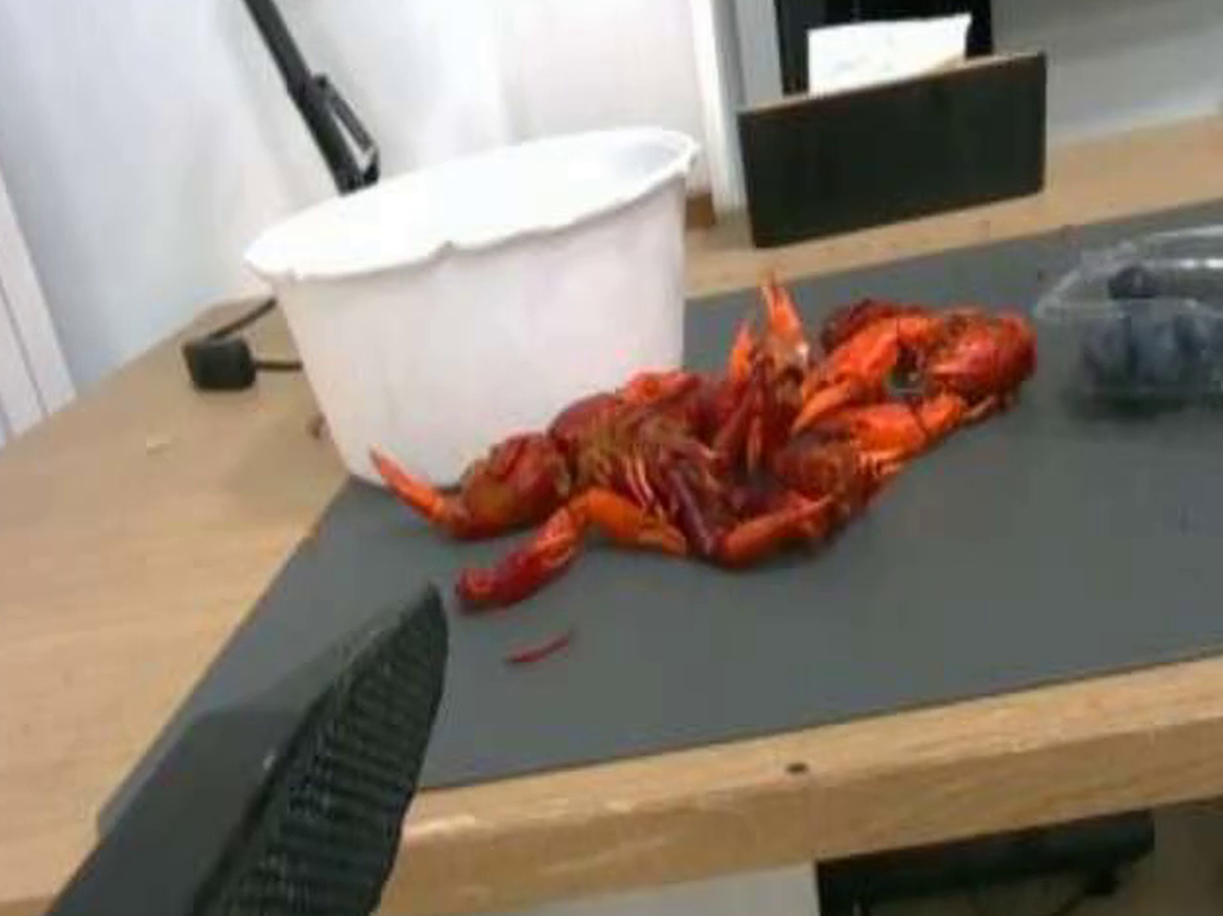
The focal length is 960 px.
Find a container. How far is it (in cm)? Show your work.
Location: (460, 297)
Edge pixels: (309, 379), (682, 199)
Apparent span = sqrt((682 - 309)**2 + (379 - 199)**2) = 414 px
True span ~ 18.9 cm
Depth = focal length * true span / apparent span = 960 * 18.9 / 414 = 43.8 cm
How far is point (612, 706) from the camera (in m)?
0.30
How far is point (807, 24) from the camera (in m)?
0.97
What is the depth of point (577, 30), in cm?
82.4
